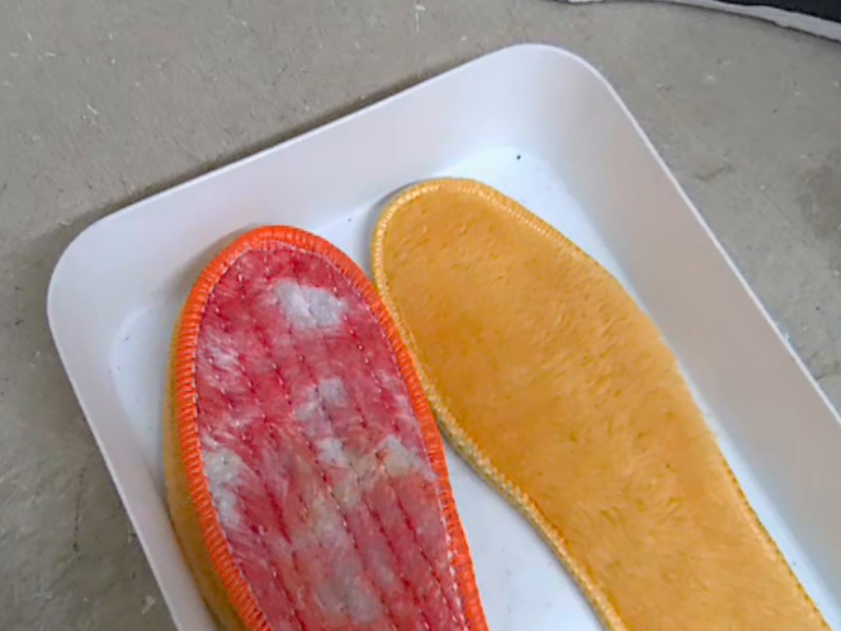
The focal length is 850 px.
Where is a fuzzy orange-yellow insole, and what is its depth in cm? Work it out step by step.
Position in the image: (554, 381)
Edge pixels: (580, 584), (735, 478)
Span in the image = sqrt((735 - 580)^2 + (584 - 478)^2) = 188 px
Physical span ≈ 5.8 cm
Distance = focal length * physical span / span in the image = 850 * 5.8 / 188 = 26.2 cm
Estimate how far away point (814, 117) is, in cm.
33.2
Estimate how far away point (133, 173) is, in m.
0.295
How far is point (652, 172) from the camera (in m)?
0.268
